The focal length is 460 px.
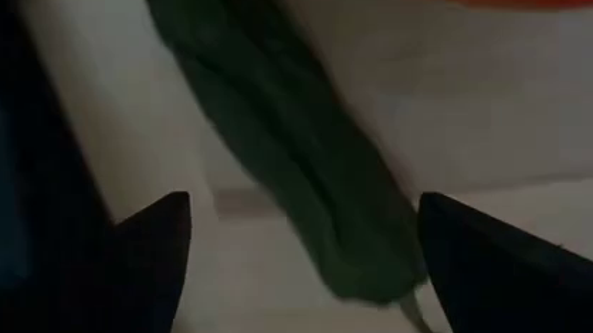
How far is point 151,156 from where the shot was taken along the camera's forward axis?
0.162m

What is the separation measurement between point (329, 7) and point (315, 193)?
5.4 centimetres

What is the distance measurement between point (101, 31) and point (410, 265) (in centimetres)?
11.8

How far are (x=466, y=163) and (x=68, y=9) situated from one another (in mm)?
136

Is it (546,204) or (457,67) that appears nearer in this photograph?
(457,67)

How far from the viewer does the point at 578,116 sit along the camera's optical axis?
14.2 centimetres

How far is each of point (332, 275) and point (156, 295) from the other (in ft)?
0.220

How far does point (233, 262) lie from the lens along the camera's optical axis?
0.602 feet

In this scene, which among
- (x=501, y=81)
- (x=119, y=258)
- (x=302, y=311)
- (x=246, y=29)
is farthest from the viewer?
(x=302, y=311)

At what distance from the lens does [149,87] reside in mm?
148

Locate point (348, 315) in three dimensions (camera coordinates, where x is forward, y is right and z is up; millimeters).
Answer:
(192, 21, -60)

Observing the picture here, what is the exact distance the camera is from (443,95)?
14.2 cm

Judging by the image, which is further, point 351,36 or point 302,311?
point 302,311

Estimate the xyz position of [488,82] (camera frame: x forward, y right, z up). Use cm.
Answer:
(13.9, 5.7, 2.5)

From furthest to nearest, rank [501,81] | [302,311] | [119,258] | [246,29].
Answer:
[302,311] > [501,81] > [246,29] > [119,258]

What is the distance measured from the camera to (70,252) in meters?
0.149

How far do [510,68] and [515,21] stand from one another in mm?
14

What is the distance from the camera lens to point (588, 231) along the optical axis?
0.533 ft

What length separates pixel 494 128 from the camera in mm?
146

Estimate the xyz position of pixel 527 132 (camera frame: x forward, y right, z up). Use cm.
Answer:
(14.6, 7.1, 1.1)

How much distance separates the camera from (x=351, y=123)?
13.7 cm

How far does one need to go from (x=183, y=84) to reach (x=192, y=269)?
80 mm

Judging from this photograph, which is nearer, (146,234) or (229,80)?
(146,234)
